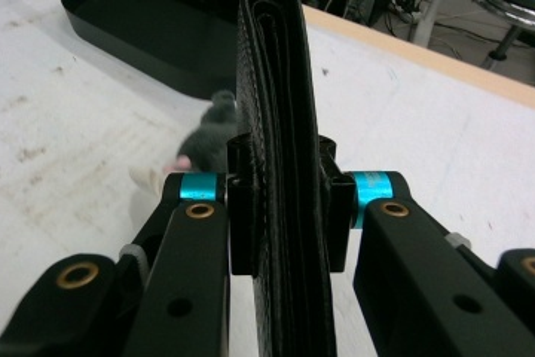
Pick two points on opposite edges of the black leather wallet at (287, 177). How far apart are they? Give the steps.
Physical size ≈ 1.8 cm
Edge pixels: (253, 180), (318, 175)
Apparent size = sqrt((318 - 253)^2 + (180 - 175)^2) = 65 px
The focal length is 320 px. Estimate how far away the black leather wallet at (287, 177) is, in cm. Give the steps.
Depth = focal length * physical size / apparent size = 320 * 1.8 / 65 = 8.9 cm
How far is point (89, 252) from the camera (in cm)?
21.4
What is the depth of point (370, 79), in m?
0.337
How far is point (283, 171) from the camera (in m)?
0.086
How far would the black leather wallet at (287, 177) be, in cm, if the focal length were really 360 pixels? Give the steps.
Depth = focal length * physical size / apparent size = 360 * 1.8 / 65 = 10.0 cm
